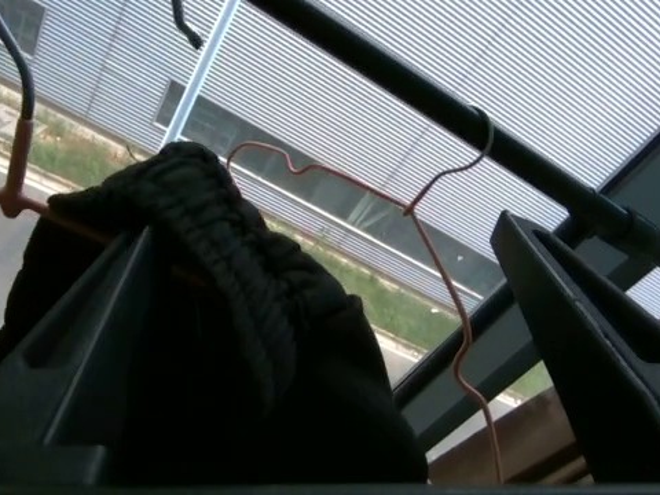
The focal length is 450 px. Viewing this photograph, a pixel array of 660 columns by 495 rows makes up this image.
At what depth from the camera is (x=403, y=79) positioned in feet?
0.882

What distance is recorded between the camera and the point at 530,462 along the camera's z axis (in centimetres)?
82.7

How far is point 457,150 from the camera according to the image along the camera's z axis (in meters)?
0.824

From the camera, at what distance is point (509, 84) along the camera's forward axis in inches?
30.36

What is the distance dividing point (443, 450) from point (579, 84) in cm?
78.8

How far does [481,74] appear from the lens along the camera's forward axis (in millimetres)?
759

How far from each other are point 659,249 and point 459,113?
18.2 centimetres

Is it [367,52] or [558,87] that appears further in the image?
[558,87]

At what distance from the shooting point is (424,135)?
2.641 ft

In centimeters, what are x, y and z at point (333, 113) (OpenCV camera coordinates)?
(0.4, -23.2, 77.3)

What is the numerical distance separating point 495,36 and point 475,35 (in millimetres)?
33

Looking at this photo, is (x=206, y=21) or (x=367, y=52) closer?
(x=367, y=52)

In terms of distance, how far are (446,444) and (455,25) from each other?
0.847 metres

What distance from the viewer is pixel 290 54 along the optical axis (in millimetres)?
720

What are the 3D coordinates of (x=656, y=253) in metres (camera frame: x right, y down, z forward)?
(0.233, 0.004, 0.332)

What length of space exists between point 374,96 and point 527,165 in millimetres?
512

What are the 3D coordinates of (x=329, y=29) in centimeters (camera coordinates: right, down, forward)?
(-0.1, -12.3, 25.1)

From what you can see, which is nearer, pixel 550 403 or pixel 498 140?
pixel 498 140

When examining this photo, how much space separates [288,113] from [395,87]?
529 millimetres

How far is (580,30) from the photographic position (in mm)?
733

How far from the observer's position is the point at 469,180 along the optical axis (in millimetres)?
856
